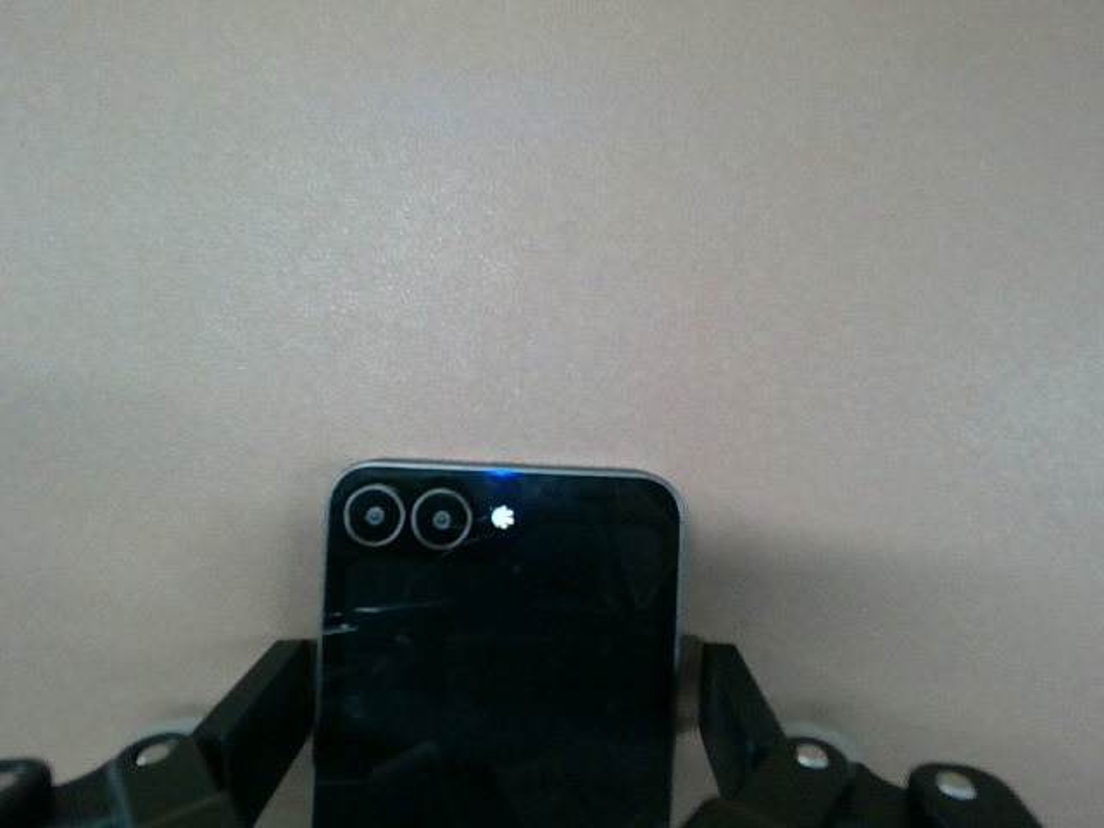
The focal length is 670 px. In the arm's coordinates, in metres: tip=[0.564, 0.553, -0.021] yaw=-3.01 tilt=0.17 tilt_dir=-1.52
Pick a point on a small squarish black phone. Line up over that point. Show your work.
Small squarish black phone: at (499, 585)
Where the gripper would land: (512, 659)
Error right in the picture: about -0.001 m
Error up in the picture: about 0.023 m
Picture right, in the arm's axes = (cos(yaw), sin(yaw)) = (cos(-3.01), sin(-3.01)) = (-0.991, -0.131)
Picture up, in the arm's axes = (-sin(yaw), cos(yaw)) = (0.131, -0.991)
Move = error right * picture right + error up * picture up = -0.001 * (-0.991, -0.131) + 0.023 * (0.131, -0.991) = (0.004, -0.023) m
Target = tip + move = (0.564, 0.553) + (0.004, -0.023) = (0.568, 0.530) m
Length of the move = sqrt(0.004^2 + (-0.023)^2) = 0.023 m
Lined up before moving (within 0.02 m)? 0.023 >= 0.02, so no
